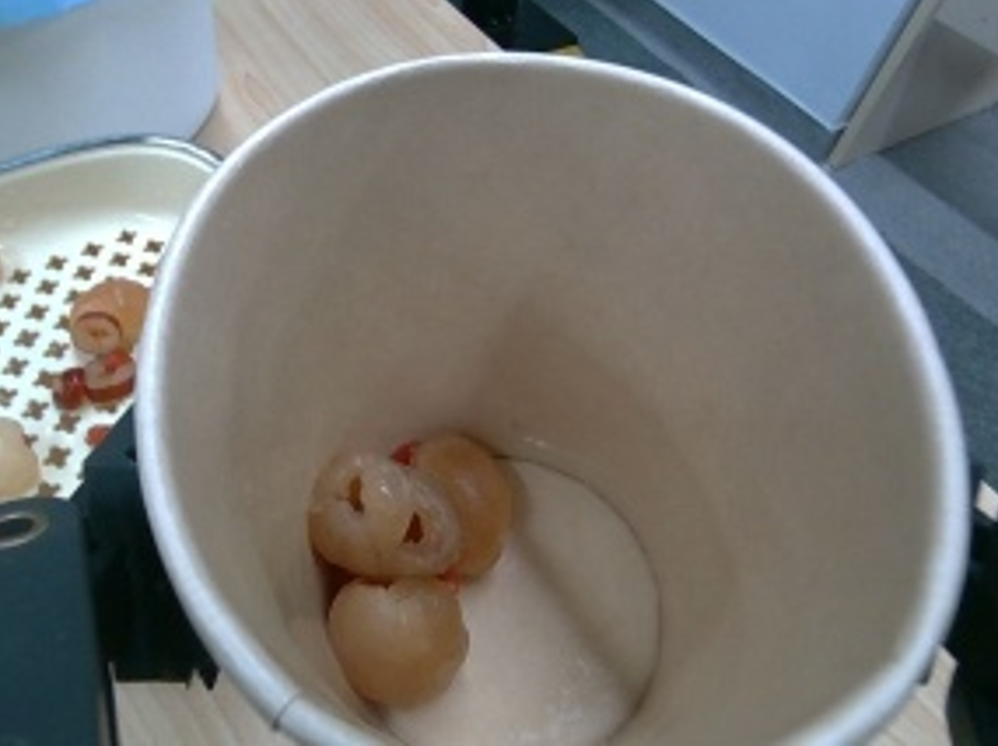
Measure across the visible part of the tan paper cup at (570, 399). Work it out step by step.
Actual span: about 7.4 cm
Edge pixels: (138, 399), (950, 399)
Span in the image = 950 - 138 = 812 px
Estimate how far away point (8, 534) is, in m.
0.07
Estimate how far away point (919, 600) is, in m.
0.06
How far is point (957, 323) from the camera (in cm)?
126.9
